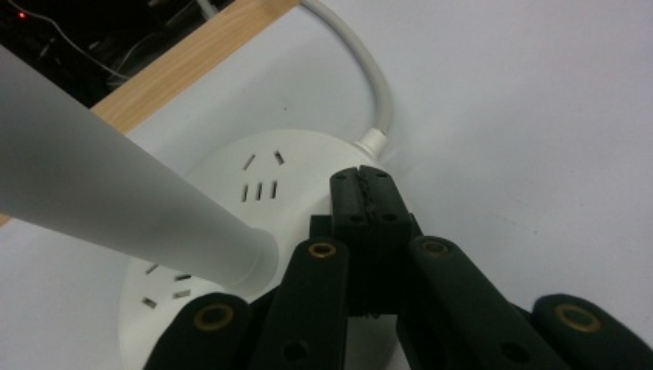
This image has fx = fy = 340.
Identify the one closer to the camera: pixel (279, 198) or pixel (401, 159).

It's pixel (279, 198).

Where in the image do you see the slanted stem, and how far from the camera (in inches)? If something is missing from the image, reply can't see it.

(116, 208), 2.6 inches

